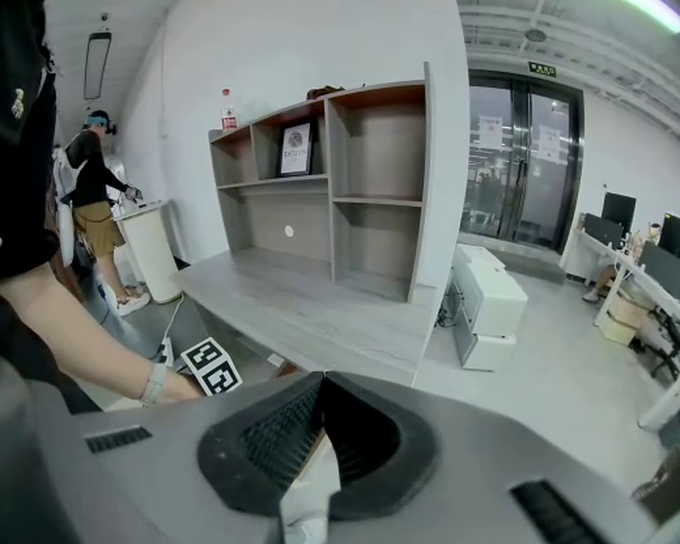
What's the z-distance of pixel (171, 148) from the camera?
Pixel (171, 148) lies at roughly 115.6 centimetres from the camera.

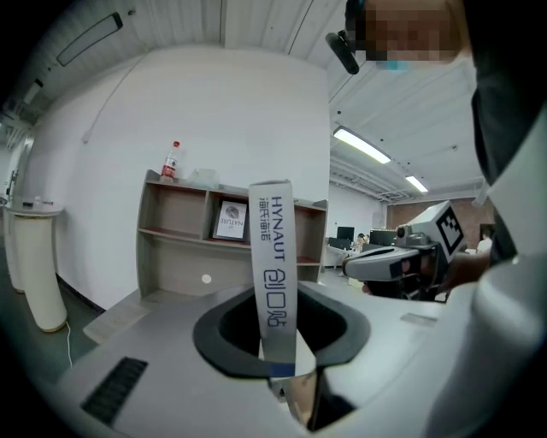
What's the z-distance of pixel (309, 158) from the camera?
Pixel (309, 158) lies at roughly 77.5 centimetres from the camera.

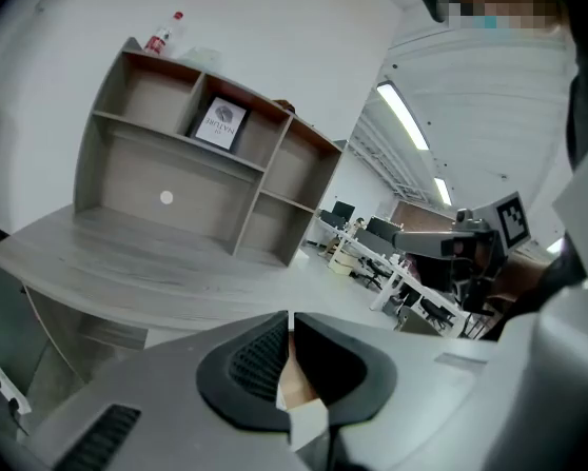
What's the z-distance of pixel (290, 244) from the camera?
Pixel (290, 244) lies at roughly 74.6 centimetres from the camera.

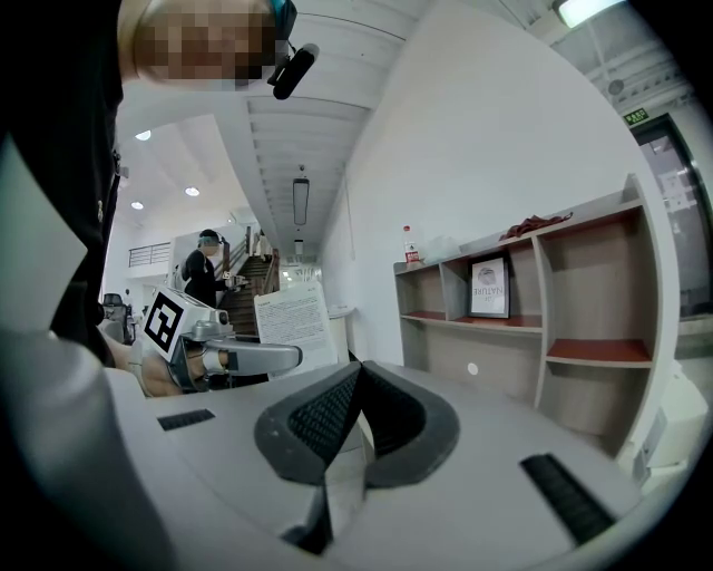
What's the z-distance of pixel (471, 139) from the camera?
Pixel (471, 139) lies at roughly 46.3 centimetres from the camera.

